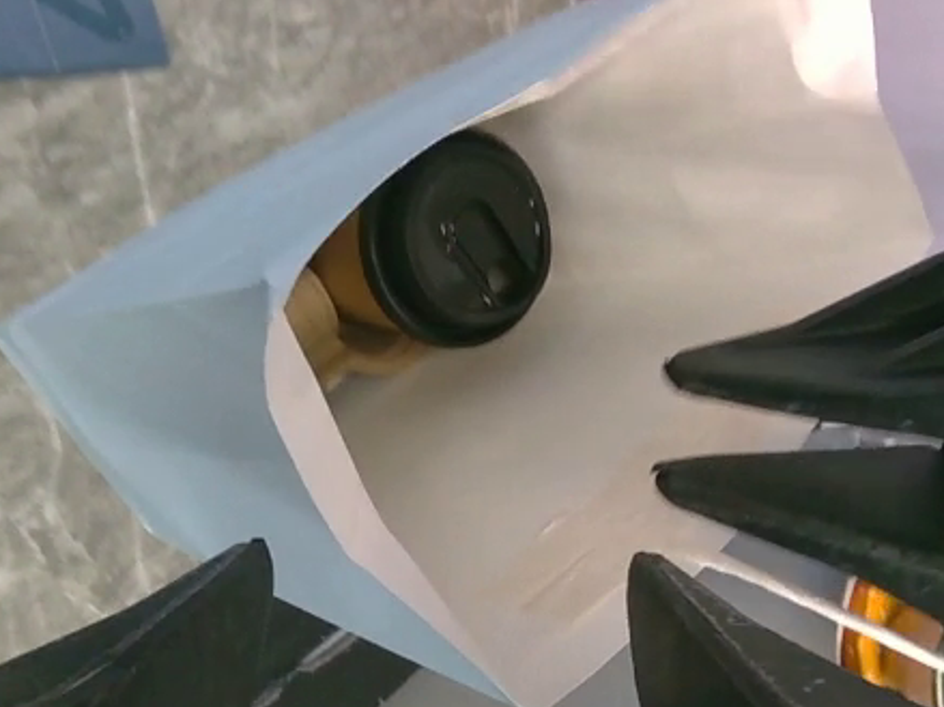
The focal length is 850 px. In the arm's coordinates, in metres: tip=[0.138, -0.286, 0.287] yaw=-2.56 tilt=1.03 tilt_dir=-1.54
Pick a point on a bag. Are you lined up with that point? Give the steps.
Bag: pixel (753, 127)
Where the gripper would land if lowered vertically: (373, 548)
Offset right in the image ≈ 0.164 m
Offset up in the image ≈ 0.124 m
Image right, in the arm's axes = (cos(yaw), sin(yaw)) = (cos(-2.56), sin(-2.56)) = (-0.836, -0.549)
Image up, in the arm's axes = (-sin(yaw), cos(yaw)) = (0.549, -0.836)
Move = offset right · image right + offset up · image up = 0.164 · (-0.836, -0.549) + 0.124 · (0.549, -0.836) = (-0.069, -0.194) m
Target = tip + move = (0.138, -0.286) + (-0.069, -0.194) = (0.069, -0.480) m
Length of the move = √((-0.069)² + (-0.194)²) = 0.206 m
Lined up (within 0.02 m)? 0.206 ≥ 0.02, so no
